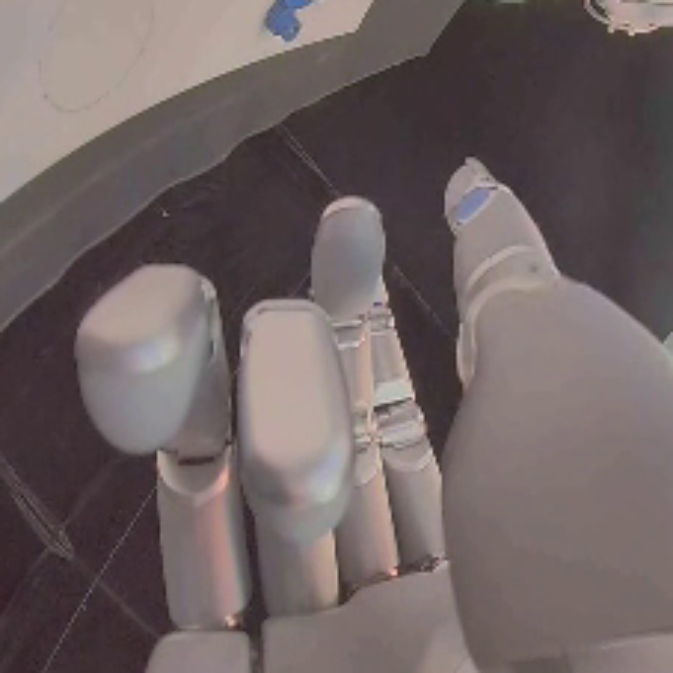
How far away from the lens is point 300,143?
3.154ft

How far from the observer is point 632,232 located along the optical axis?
0.947 meters

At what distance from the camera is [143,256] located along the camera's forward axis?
66.2 centimetres

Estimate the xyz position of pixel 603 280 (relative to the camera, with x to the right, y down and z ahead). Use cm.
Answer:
(79.9, -14.2, 101.9)

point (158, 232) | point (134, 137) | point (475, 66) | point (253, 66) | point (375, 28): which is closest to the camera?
point (134, 137)

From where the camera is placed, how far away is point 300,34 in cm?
32.1

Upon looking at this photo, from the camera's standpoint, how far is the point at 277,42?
30.2cm

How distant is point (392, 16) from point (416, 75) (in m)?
0.519

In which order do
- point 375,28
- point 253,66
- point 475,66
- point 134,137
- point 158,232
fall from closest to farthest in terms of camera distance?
point 134,137
point 253,66
point 375,28
point 158,232
point 475,66

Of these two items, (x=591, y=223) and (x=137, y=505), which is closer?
(x=137, y=505)

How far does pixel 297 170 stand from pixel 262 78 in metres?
0.523

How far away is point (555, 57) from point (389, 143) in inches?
18.84

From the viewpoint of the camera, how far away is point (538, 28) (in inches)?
31.92

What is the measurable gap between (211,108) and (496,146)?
860 millimetres

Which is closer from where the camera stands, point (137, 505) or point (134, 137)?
point (134, 137)

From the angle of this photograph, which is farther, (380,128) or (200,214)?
(380,128)

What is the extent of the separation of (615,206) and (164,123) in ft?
3.756

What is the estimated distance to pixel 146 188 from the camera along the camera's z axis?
312mm

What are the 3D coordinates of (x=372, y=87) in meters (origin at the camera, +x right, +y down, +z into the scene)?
(0.066, -0.504, 0.949)

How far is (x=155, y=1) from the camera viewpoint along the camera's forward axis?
6.87 inches

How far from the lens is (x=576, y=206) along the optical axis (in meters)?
0.963

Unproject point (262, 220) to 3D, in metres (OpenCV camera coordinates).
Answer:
(-0.151, -0.180, 0.795)

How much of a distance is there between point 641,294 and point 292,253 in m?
1.070
